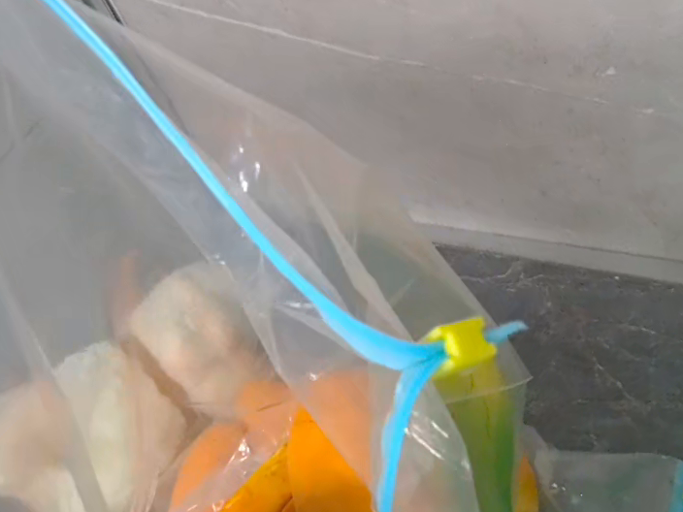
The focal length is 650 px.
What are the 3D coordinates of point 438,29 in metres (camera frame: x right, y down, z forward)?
(0.068, -0.146, 0.468)

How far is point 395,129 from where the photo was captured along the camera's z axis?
56.3cm

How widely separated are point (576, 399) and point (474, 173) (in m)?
0.197

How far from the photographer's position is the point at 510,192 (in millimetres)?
535

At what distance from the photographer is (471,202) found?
568mm

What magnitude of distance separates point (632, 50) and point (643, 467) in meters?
0.233

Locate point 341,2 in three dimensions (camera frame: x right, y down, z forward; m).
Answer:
(0.001, -0.174, 0.502)

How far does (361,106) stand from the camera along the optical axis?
1.859ft

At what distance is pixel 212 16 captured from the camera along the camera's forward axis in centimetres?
59.7

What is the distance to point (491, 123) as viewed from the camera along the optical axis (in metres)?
0.498

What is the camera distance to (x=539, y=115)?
466mm

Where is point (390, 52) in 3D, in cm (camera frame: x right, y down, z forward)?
(3.8, -14.2, 50.8)

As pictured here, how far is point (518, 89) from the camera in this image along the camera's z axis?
1.514 ft

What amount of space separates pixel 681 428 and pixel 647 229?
0.488 ft

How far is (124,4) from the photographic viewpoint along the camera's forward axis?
2.166ft

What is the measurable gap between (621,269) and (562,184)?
7.7 cm
